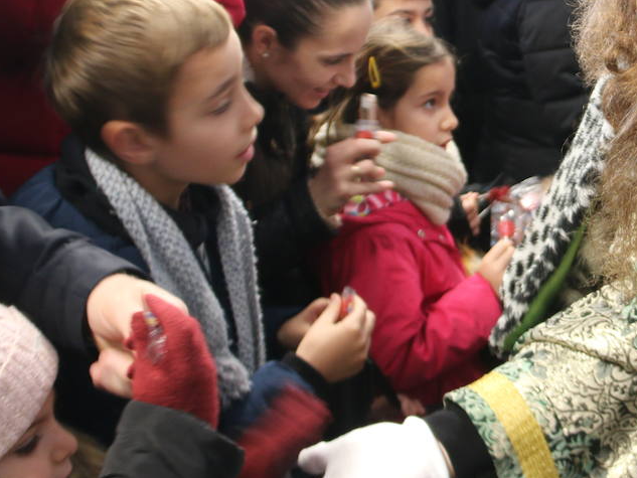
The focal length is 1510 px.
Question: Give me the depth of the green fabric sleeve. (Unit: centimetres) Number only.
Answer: 135

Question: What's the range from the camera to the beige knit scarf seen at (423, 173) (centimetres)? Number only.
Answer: 205

